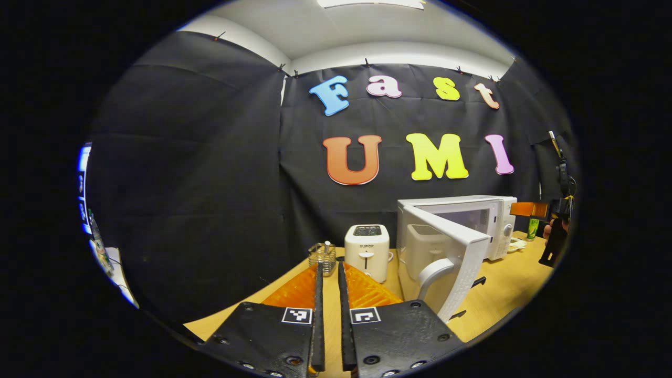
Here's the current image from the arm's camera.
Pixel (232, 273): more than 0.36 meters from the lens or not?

Yes

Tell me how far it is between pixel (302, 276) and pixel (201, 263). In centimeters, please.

About 69.3 centimeters, straight-line.

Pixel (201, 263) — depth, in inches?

18.5 inches or so.

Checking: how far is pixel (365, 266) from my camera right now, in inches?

I'd say 15.0 inches.

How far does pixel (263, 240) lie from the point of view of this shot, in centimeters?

It's about 74.8 centimeters away.

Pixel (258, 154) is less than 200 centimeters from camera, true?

Yes

